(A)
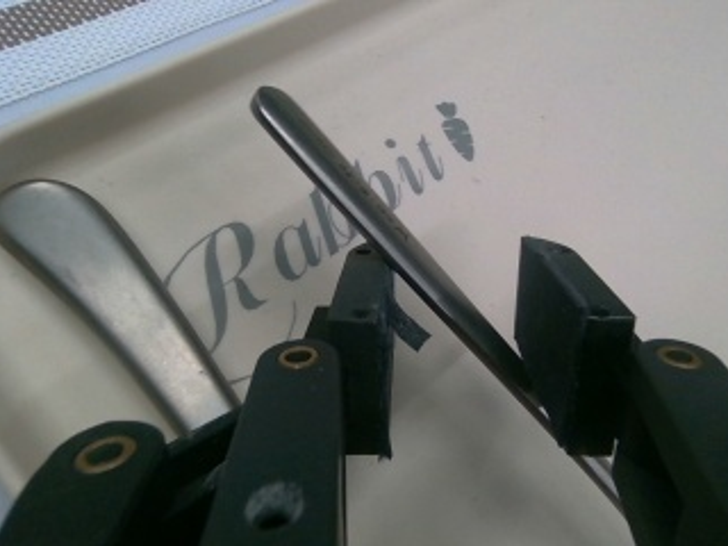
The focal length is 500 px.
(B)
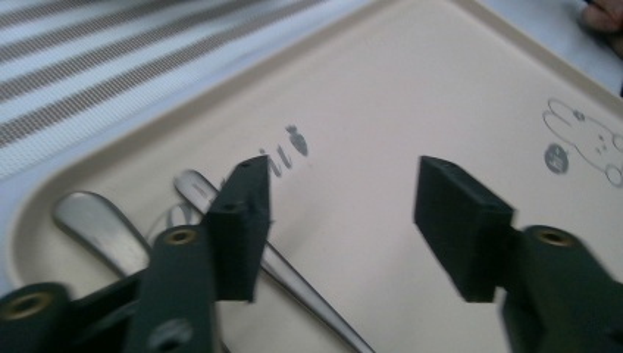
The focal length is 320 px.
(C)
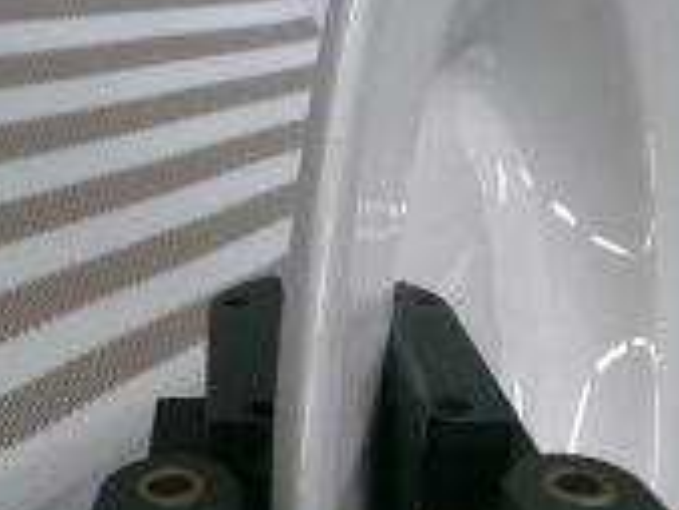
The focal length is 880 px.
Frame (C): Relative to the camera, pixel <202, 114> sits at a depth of 306 mm.
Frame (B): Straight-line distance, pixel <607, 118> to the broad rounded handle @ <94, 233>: 380 mm.
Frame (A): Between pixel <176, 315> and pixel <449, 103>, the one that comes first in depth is pixel <176, 315>.
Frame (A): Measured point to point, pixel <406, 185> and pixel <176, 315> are 65 mm apart.
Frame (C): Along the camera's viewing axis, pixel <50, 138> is 246 mm out.
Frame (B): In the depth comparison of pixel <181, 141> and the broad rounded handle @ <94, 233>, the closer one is the broad rounded handle @ <94, 233>.
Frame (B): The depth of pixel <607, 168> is 242 mm.
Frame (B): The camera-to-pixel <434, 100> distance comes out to 227 mm.
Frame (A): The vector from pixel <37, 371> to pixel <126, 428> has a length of 47 mm.
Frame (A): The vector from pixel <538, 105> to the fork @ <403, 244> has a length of 98 mm.
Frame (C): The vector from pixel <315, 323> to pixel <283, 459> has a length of 12 mm.
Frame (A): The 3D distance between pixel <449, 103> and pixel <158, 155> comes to 81 mm.
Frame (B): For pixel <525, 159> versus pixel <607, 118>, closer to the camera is pixel <525, 159>.
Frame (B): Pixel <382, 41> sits 245 mm from the camera.
